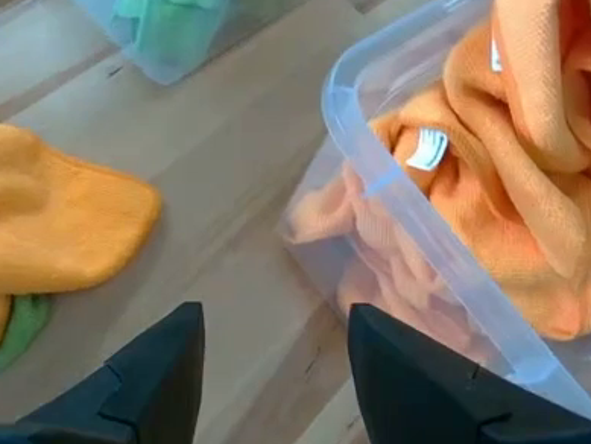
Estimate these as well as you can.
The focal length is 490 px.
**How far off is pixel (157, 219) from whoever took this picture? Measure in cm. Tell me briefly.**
Close to 30 centimetres.

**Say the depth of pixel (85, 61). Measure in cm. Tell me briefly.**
32 centimetres, roughly.

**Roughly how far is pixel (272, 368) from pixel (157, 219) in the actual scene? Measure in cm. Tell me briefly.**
About 12 centimetres apart.

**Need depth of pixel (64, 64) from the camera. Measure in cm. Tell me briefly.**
Approximately 32 centimetres.

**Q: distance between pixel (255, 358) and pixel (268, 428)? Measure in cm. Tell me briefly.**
About 4 centimetres, straight-line.

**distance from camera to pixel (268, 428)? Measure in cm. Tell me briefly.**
Approximately 28 centimetres.

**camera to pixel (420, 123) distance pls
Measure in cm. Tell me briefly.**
25 centimetres or so.

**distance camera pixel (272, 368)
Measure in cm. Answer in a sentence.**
I'd estimate 29 centimetres.

